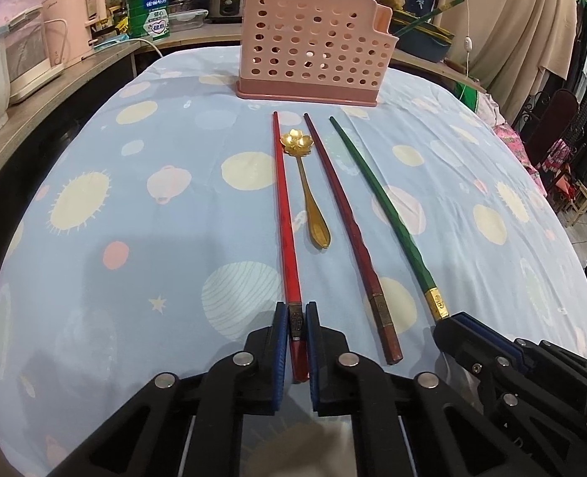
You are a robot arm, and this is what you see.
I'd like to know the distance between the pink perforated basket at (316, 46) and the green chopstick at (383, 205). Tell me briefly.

Estimated: 19.1 cm.

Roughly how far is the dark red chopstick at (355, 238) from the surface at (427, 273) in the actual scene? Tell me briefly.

That's roughly 5.3 cm.

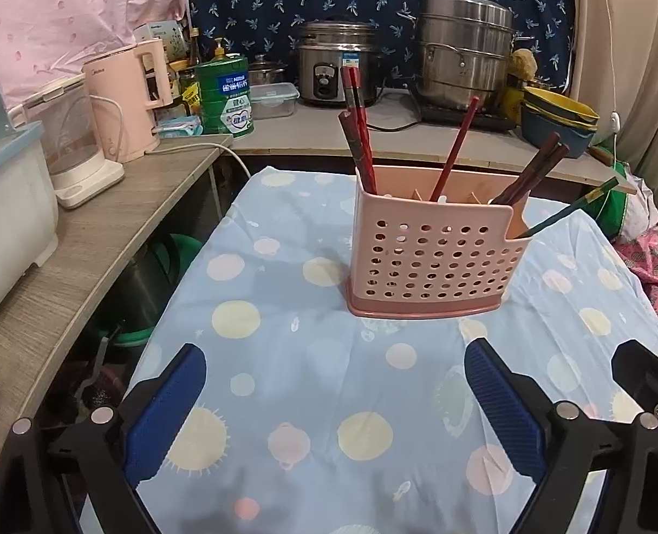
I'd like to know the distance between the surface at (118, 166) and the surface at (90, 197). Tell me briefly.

Estimated: 8.1 cm.

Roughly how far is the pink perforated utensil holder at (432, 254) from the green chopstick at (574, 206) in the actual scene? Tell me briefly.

That's roughly 15.1 cm.

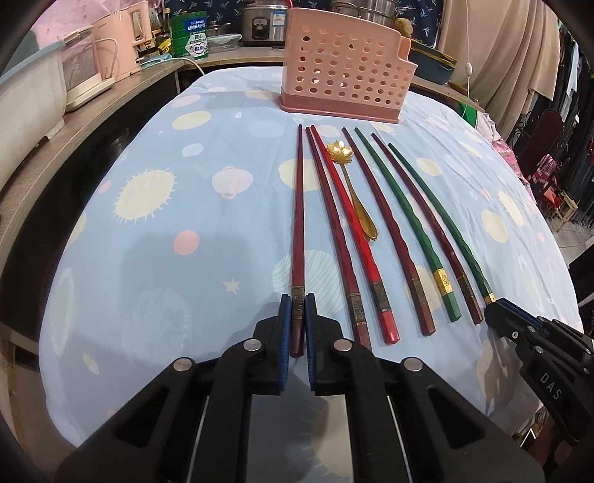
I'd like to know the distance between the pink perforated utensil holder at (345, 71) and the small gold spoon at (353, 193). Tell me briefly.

Estimated: 17.7 cm.

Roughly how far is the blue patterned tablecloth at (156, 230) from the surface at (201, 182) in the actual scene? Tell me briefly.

That's roughly 5.7 cm.

